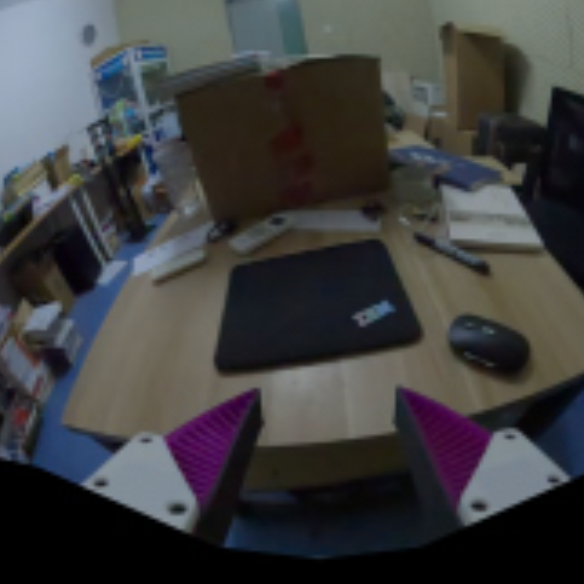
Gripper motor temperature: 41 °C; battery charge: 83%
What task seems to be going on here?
Handling items on a cluttered desk
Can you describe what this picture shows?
A two-fingered gripper with purple ribbed pads faces a wooden desk holding a closed black IBM laptop, a mouse, a large cardboard box and assorted items in a cluttered room.
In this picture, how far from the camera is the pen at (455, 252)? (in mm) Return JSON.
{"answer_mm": 437}
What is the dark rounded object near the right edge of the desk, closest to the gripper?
A computer mouse
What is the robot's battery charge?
83%
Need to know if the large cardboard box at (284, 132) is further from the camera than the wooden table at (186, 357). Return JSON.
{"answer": true}
